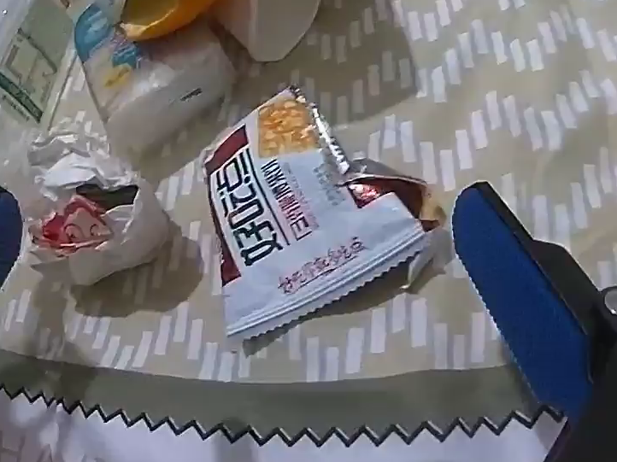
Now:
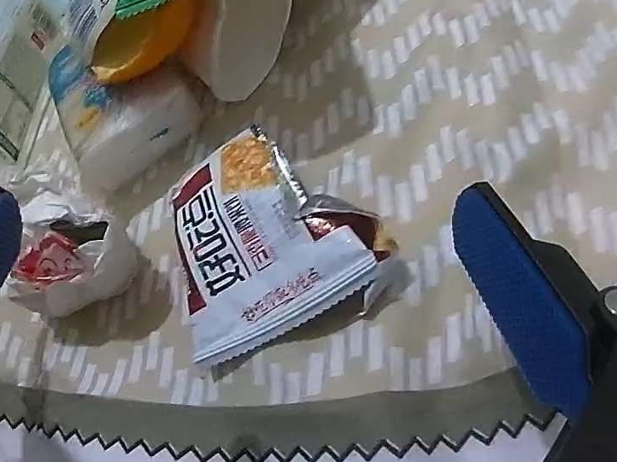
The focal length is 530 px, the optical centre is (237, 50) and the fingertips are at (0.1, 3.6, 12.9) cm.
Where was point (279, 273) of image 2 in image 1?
[319, 241]
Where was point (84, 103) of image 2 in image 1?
[112, 62]
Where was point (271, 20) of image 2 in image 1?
out of view
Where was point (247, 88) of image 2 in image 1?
[284, 47]
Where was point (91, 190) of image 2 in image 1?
[120, 151]
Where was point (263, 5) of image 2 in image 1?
out of view
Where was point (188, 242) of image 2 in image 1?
[222, 207]
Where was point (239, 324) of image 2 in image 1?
[276, 295]
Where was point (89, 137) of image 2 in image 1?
[117, 97]
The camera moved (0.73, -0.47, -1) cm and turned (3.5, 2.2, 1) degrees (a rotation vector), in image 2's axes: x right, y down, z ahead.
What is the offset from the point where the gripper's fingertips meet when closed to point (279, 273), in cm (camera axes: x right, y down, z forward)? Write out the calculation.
In image 1: (319, 241)
Lens distortion: too large to triangulate
Depth ~ 16.7 cm
Right of the camera ~ 1.4 cm
Down from the camera ~ 7.5 cm
From the fingertips = (right, down, depth) - fingertips = (1.4, 7.5, 16.7) - (0.1, 3.6, 12.9) = (1.3, 3.9, 3.8) cm
Is that point where the fingertips would close? no
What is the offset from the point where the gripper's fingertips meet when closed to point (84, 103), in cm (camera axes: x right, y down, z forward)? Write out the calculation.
In image 1: (112, 62)
Lens distortion: small
Without the rotation = (112, 62) rotated by (-3.5, -2.2, -1) degrees = (90, 97)
Parallax in x = 90 - 84 = 6 px, too small to triangulate
Depth ~ 25.1 cm
Right of the camera ~ -7.5 cm
Down from the camera ~ 2.6 cm
From the fingertips = (right, down, depth) - fingertips = (-7.5, 2.6, 25.1) - (0.1, 3.6, 12.9) = (-7.6, -1.0, 12.2) cm
Is that point where the fingertips would close? no
